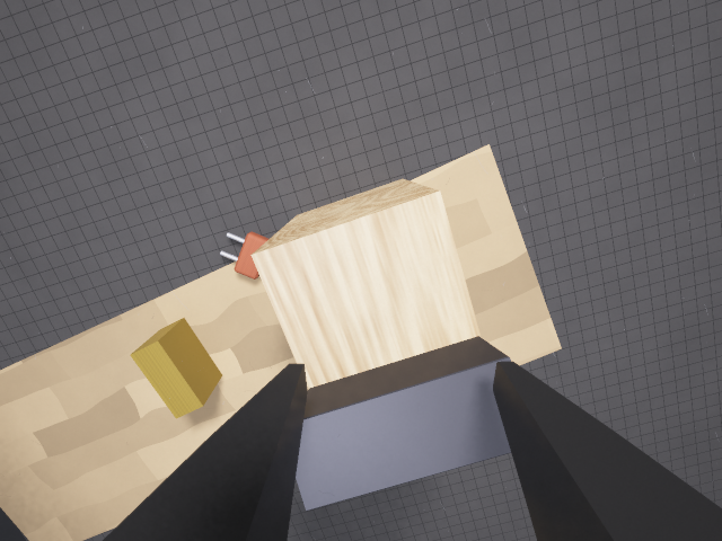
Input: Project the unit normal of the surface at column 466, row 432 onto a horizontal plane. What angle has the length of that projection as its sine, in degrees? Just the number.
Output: 17
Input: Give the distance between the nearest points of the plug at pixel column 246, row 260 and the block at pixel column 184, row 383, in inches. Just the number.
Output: 3
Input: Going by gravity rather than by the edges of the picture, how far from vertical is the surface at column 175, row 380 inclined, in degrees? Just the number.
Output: 89
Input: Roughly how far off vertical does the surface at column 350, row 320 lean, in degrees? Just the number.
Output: 90
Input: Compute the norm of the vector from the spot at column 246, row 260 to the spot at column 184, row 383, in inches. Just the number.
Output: 5
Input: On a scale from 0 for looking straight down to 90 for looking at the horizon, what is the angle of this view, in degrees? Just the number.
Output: 15
